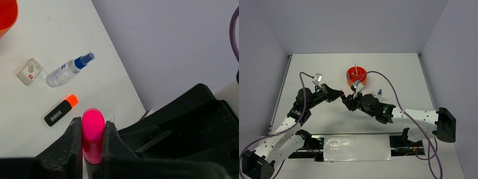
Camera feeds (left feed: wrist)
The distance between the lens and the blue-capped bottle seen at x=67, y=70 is four hundred fourteen millimetres.
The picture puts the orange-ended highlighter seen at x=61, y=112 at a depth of four hundred twenty-nine millimetres.
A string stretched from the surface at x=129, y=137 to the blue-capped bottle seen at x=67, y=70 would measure two hundred sixty-eight millimetres.
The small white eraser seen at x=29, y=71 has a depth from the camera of three hundred ninety-six millimetres.
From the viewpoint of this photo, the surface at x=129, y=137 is one hundred eighty-seven millimetres away.
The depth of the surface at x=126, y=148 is ninety-one millimetres.
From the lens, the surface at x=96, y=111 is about one hundred thirty-six millimetres away.
